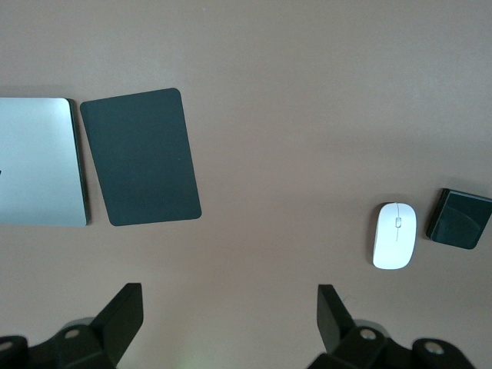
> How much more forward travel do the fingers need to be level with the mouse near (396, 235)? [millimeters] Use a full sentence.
The approach depth from the fingertips to the mouse near (396, 235) is about 283 mm.
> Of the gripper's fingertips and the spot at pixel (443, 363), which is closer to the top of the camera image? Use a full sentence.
The gripper's fingertips are nearer the top of the camera image than the spot at pixel (443, 363).
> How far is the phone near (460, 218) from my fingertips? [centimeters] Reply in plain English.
Straight-line range from the fingertips to the phone near (460, 218): 43.7 cm.
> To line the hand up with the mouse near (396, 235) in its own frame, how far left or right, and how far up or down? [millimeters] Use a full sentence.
Aligning the claw with the mouse near (396, 235) in the gripper's own frame takes 234 mm right and 35 mm down.
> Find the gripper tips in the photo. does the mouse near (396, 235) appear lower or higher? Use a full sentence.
The mouse near (396, 235) is higher in the photo.
